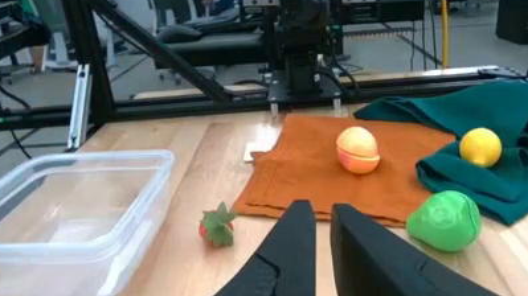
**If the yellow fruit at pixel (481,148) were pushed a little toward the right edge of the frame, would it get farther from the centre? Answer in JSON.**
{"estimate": "yes"}

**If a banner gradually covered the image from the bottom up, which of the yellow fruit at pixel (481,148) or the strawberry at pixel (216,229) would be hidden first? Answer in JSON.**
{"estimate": "the strawberry"}

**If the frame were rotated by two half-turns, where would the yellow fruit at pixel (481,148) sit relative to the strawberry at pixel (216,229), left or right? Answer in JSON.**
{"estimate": "right"}

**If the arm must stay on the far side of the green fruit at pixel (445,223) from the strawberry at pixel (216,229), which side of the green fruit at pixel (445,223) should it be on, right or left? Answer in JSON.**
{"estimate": "right"}

